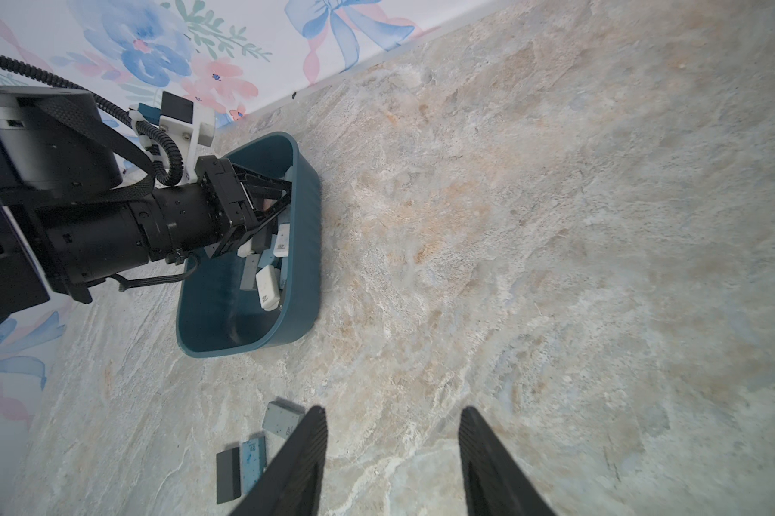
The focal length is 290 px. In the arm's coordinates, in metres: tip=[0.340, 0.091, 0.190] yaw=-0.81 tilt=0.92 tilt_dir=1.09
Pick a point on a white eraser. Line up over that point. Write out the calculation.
White eraser: at (265, 278)
Going straight down, the gripper lands at: (476, 400)
Error right in the picture ~ -0.231 m
Error up in the picture ~ 0.120 m
Picture right, in the arm's axes = (cos(yaw), sin(yaw)) = (cos(-0.81), sin(-0.81)) = (0.689, -0.724)
Picture up, in the arm's axes = (-sin(yaw), cos(yaw)) = (0.724, 0.689)
Move = error right * picture right + error up * picture up = -0.231 * (0.689, -0.724) + 0.120 * (0.724, 0.689) = (-0.072, 0.250) m
Target = tip + move = (0.340, 0.091) + (-0.072, 0.250) = (0.268, 0.341) m
Distance to move = sqrt((-0.072)**2 + 0.250**2) = 0.260 m
Lined up to begin with (within 0.02 m)? 0.260 >= 0.02, so no
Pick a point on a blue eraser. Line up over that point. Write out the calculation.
Blue eraser: at (254, 448)
Going straight down, the gripper lands at: (476, 400)
Error right in the picture ~ -0.232 m
Error up in the picture ~ -0.049 m
Picture right, in the arm's axes = (cos(yaw), sin(yaw)) = (cos(-0.81), sin(-0.81)) = (0.689, -0.724)
Picture up, in the arm's axes = (-sin(yaw), cos(yaw)) = (0.724, 0.689)
Move = error right * picture right + error up * picture up = -0.232 * (0.689, -0.724) + (-0.049) * (0.724, 0.689) = (-0.195, 0.134) m
Target = tip + move = (0.340, 0.091) + (-0.195, 0.134) = (0.145, 0.225) m
Distance to move = sqrt((-0.195)**2 + 0.134**2) = 0.237 m
Lined up to begin with (within 0.02 m)? 0.237 >= 0.02, so no
